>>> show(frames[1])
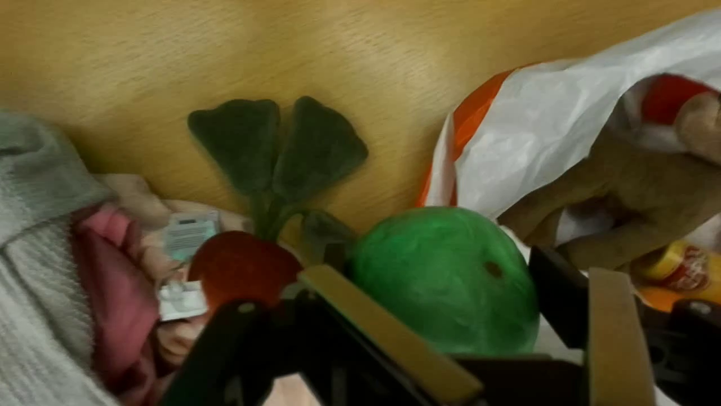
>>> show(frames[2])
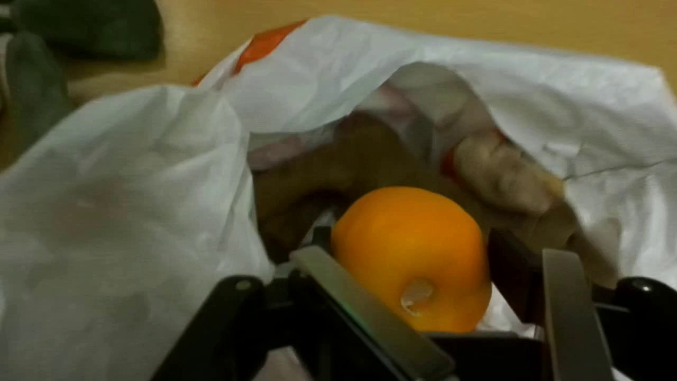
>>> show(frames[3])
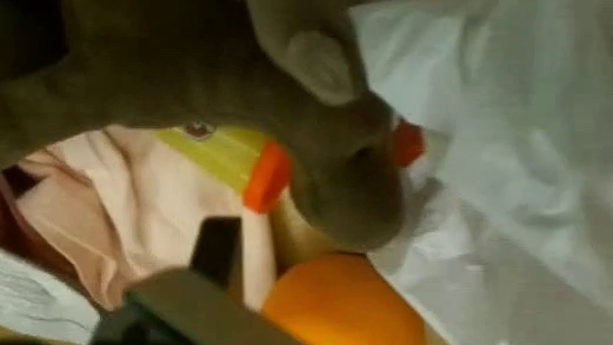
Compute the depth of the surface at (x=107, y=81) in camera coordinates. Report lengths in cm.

Close to 27.5cm.

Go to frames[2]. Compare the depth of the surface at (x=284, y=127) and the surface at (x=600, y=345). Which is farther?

The surface at (x=284, y=127) sits farther back.

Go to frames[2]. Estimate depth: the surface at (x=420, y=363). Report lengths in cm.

7.3cm or so.

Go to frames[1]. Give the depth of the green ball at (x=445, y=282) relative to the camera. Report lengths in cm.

Roughly 13.0cm.

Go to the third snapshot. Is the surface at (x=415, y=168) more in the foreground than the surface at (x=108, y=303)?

yes

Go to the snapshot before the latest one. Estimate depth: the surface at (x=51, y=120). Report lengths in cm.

The depth is 20.3cm.

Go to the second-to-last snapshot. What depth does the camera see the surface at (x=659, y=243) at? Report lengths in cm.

That's 21.7cm.

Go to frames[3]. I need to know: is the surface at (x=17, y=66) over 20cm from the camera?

yes

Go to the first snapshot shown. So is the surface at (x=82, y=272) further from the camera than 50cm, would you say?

no

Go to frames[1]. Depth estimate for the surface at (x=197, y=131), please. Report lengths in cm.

Roughly 29.2cm.

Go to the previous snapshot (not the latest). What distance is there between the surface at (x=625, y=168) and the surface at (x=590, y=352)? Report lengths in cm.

Looks like 19.2cm.

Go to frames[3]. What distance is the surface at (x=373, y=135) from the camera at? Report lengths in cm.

Roughly 30.2cm.

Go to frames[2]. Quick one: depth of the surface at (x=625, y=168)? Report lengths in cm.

It's 22.6cm away.

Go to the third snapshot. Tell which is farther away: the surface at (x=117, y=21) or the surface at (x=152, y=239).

The surface at (x=152, y=239) is further.

